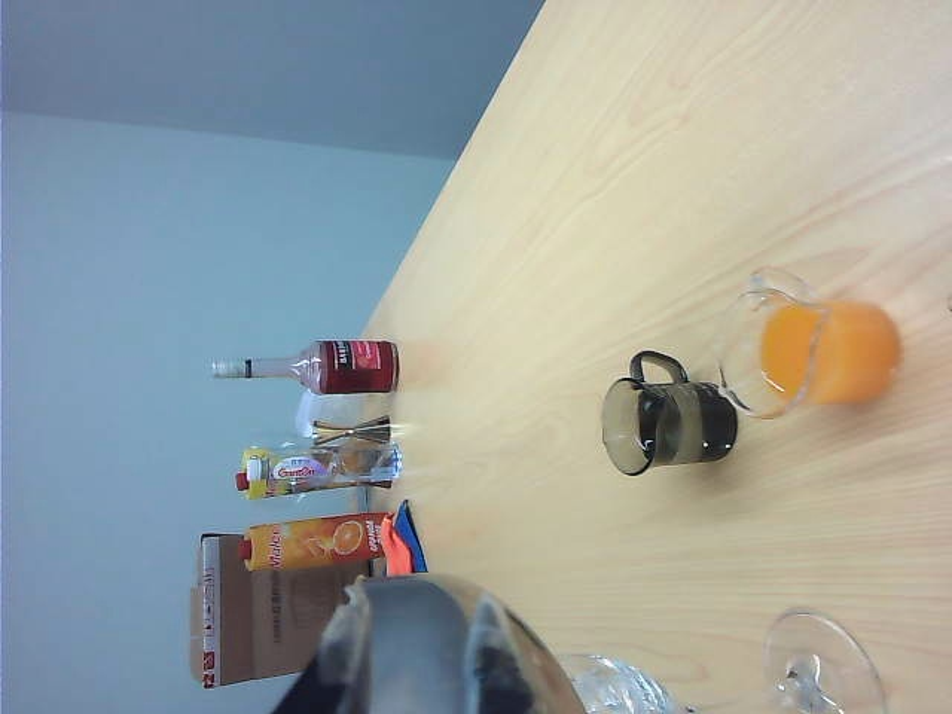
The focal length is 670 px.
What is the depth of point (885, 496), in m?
0.322
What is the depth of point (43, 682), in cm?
181.8
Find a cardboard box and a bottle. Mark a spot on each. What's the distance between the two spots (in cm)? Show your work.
Cardboard box: pixel (259, 621), depth ≈ 122.4 cm
Bottle: pixel (332, 365), depth ≈ 110.6 cm
Offset across the image ≈ 48.8 cm
Depth offset = 122.4 - 110.6 = 11.8 cm
Distance = sqrt(offset across the image^2 + depth offset^2) = sqrt(48.8^2 + 11.8^2) = 50.2 cm
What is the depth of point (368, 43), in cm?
225.3
